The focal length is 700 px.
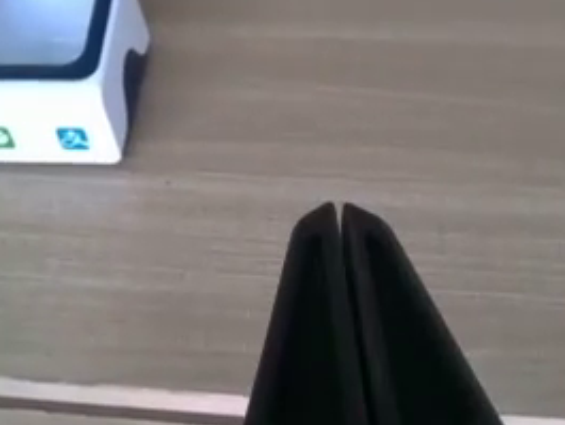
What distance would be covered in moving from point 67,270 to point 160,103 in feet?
0.439

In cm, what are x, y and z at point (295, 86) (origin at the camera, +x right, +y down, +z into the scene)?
(0.9, -8.3, 47.0)

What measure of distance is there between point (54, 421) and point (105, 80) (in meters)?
0.204

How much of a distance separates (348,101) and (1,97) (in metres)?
0.212

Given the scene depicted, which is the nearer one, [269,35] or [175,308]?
[175,308]

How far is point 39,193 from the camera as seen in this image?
42.3cm

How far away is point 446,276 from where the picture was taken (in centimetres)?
38.4

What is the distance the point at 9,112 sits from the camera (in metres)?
0.400

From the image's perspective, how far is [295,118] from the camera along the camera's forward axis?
0.453 m

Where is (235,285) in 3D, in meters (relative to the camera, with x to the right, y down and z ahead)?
(-0.026, 0.040, 0.382)

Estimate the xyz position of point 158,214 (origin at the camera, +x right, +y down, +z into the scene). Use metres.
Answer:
(-0.073, 0.001, 0.411)

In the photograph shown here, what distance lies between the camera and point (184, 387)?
1.146 feet

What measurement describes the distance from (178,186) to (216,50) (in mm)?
121

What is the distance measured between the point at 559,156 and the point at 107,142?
10.78 inches

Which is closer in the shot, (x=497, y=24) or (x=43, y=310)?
(x=43, y=310)

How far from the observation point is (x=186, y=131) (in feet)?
1.472

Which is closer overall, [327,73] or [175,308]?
[175,308]

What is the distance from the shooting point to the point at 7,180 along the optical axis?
1.408 ft

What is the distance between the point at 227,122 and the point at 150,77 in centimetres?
6.9

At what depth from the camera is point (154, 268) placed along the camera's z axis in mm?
389

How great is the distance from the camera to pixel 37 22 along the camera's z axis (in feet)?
1.368
